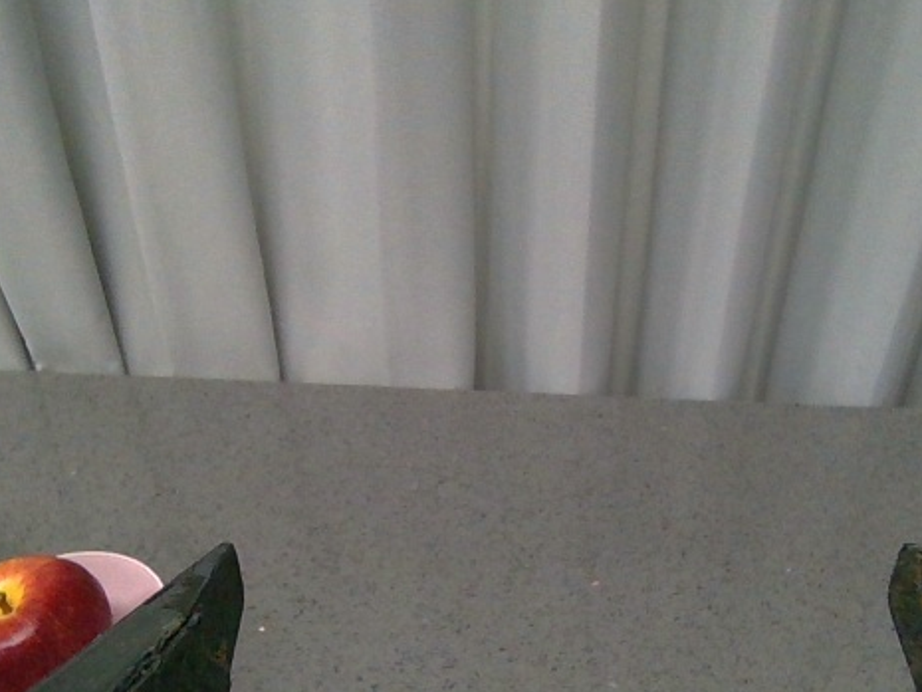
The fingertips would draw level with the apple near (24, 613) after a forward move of 18.1 cm.
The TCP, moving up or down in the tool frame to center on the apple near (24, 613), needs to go 19.9 cm down.
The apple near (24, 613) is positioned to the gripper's left.
